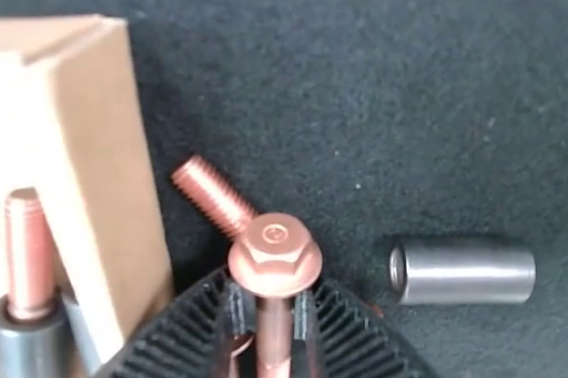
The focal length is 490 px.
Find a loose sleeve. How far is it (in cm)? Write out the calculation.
Location: (466, 272)
Edges: (389, 271), (535, 268)
Size in the image = √((535 − 389)² + (271 − 268)²) = 146 px
True size ≈ 3.5 cm
Depth = focal length × true size ÷ size in the image = 490 × 3.5 ÷ 146 = 11.7 cm
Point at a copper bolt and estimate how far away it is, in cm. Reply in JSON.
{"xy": [276, 257], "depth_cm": 10.4}
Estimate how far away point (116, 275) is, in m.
0.097
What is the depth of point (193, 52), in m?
0.102
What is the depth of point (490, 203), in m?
0.122
